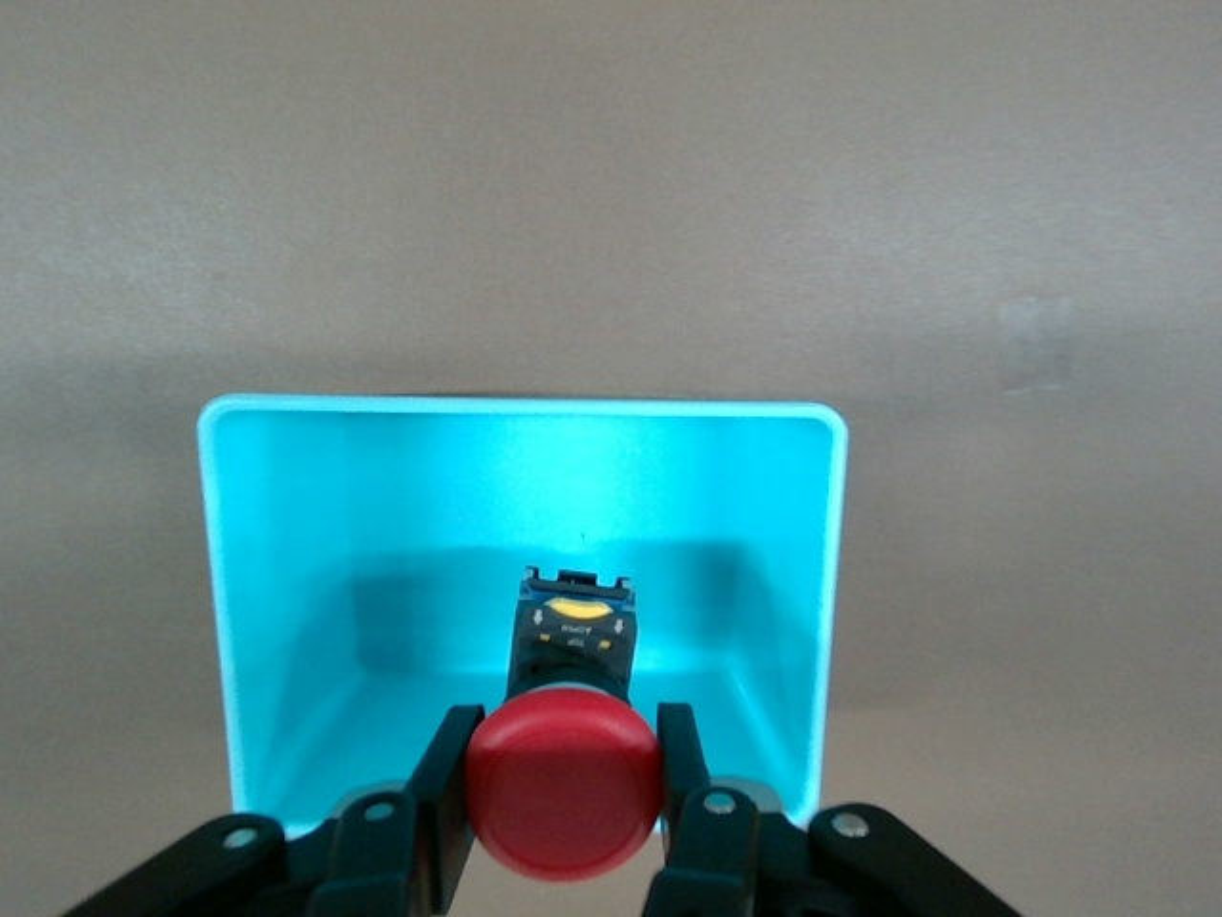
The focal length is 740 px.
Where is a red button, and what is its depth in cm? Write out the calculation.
Position in the image: (566, 763)
Edge pixels: (563, 688), (563, 879)
Size in the image = 879 - 688 = 191 px
True size ≈ 3.6 cm
Depth = focal length · true size / size in the image = 740 · 3.6 / 191 = 13.9 cm
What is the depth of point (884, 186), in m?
0.226
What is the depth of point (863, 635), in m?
0.255
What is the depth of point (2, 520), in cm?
23.2
